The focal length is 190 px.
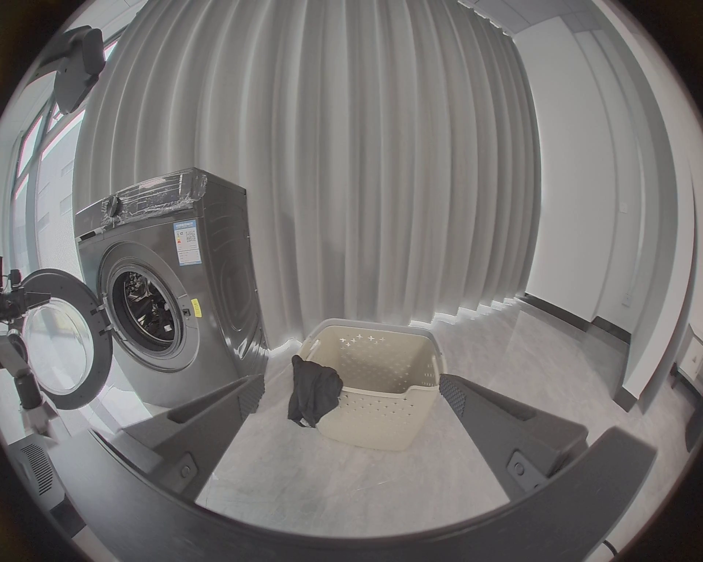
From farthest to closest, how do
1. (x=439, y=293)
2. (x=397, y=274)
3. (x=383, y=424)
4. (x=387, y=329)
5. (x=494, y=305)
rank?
(x=494, y=305) → (x=439, y=293) → (x=397, y=274) → (x=387, y=329) → (x=383, y=424)

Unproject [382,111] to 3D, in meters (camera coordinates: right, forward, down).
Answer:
(0.146, 0.722, -0.819)

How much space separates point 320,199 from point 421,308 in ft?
2.912

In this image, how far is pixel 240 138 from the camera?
2.134ft

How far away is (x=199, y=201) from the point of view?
1.203 ft

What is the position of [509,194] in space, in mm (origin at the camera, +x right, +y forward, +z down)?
(1144, 1060, -626)

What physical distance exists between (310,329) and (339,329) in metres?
0.423

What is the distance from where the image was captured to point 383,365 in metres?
0.654

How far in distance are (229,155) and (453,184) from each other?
119.6 cm

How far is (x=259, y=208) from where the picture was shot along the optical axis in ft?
2.513

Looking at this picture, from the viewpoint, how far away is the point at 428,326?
1.210 m

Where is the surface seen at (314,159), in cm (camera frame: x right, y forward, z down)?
(-17.6, 79.4, -57.2)

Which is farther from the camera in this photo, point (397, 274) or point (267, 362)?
point (397, 274)

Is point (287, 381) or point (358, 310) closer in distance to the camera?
point (287, 381)

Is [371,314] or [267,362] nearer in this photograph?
[267,362]

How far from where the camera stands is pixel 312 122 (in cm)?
70.8

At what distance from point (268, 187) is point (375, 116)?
24.20 inches

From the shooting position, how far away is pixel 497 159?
3.145ft

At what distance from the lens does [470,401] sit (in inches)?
2.79

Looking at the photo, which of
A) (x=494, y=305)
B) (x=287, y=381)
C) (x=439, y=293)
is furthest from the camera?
(x=494, y=305)

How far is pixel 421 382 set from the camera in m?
0.564

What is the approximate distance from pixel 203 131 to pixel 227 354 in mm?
996

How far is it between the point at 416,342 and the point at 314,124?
100.7 centimetres
